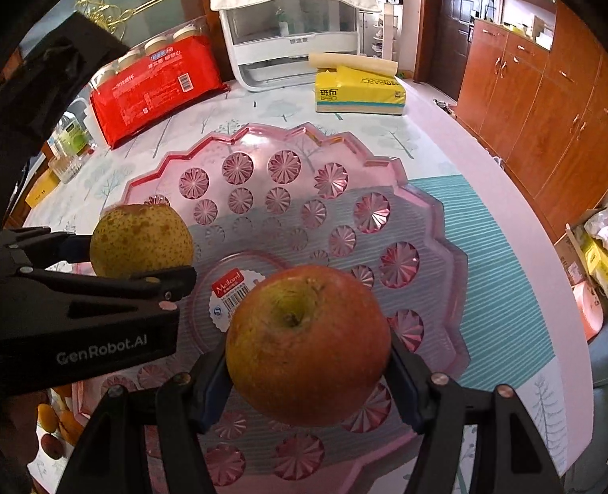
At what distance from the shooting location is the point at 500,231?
197 mm

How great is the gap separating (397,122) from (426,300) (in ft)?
0.999

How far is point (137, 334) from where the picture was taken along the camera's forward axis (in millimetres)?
67

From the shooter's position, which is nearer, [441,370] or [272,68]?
[441,370]

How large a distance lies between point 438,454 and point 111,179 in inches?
19.93

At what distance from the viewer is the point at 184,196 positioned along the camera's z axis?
0.202 meters

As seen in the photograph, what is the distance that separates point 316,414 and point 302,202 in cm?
15.9

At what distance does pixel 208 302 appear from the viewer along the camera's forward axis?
0.599 ft

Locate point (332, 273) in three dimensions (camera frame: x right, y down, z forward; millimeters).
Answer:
(11, 10, 91)

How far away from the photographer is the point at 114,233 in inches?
4.13

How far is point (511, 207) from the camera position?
0.213 metres

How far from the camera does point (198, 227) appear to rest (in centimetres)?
20.7

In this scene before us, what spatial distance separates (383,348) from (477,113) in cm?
213.3

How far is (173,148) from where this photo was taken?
0.335 meters

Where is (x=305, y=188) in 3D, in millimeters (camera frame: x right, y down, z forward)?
(2, -48, 197)

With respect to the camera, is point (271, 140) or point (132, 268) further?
point (271, 140)

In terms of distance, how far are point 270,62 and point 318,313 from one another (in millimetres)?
477

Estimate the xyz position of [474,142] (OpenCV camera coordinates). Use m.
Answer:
(0.262, -0.170, 0.287)

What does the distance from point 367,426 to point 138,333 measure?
0.105 meters

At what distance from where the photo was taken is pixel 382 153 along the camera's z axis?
269 millimetres

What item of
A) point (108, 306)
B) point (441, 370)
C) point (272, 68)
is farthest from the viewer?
point (272, 68)

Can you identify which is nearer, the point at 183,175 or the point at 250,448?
the point at 250,448

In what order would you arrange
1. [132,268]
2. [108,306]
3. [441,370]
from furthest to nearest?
1. [132,268]
2. [441,370]
3. [108,306]
